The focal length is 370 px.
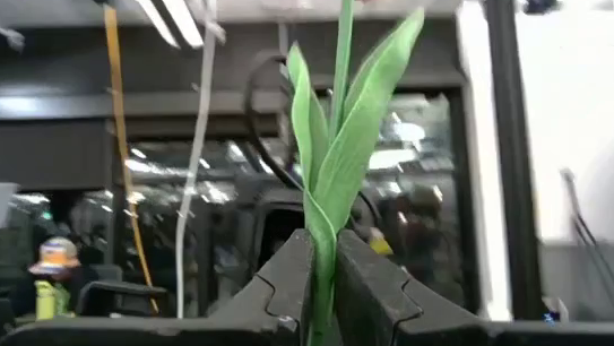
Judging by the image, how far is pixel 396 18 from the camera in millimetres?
3356

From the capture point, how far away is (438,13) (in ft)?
11.171

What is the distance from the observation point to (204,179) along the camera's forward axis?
332.1 cm

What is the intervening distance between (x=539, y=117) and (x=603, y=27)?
2.466ft

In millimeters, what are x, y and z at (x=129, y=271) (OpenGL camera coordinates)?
(-1550, -863, -3094)

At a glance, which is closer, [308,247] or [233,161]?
[308,247]

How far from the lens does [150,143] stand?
130.11 inches

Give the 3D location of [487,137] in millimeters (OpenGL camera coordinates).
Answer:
(1564, 307, -3232)

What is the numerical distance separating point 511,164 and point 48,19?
3792 millimetres

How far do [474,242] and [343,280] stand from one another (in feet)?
11.881

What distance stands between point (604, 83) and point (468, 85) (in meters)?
0.943

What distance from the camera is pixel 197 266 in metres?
0.959

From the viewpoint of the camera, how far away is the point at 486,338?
0.037 meters

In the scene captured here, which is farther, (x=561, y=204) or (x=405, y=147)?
(x=405, y=147)

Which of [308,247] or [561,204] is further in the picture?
[561,204]

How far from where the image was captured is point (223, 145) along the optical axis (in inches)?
132.28

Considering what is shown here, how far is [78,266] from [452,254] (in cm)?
310.1

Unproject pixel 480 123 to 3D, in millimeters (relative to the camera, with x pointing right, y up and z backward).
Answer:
(1509, 429, -3261)

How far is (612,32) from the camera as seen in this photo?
2.788 m

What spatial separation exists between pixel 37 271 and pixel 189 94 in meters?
1.749

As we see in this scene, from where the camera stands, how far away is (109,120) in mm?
3099
